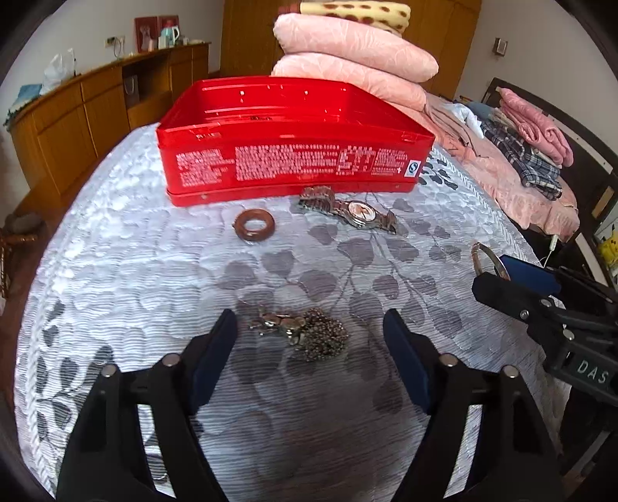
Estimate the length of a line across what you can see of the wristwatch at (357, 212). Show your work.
Real size ≈ 8.4 cm
Endpoints: (302, 192), (396, 227)
Size in the image = sqrt((396 - 302)^2 + (227 - 192)^2) = 100 px
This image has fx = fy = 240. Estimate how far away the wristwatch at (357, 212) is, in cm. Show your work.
Distance from the camera = focal length * real size / size in the image = 240 * 8.4 / 100 = 20.2 cm
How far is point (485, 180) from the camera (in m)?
0.732
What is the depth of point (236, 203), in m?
0.188
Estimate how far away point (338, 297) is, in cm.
14.5
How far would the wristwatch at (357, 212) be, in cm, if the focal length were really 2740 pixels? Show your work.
Distance from the camera = focal length * real size / size in the image = 2740 * 8.4 / 100 = 230.2 cm
